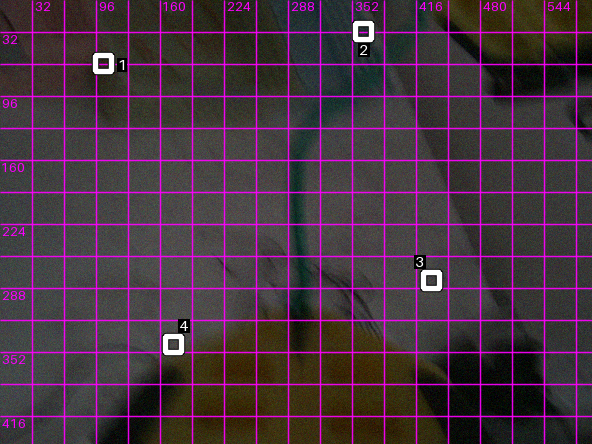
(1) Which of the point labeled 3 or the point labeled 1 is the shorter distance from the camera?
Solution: the point labeled 1
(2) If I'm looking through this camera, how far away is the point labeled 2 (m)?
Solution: 0.589 metres
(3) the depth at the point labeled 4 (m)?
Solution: 0.329 metres
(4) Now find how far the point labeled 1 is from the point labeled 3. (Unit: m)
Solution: 0.548 metres
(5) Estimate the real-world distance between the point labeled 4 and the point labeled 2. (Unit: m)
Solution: 0.546 metres
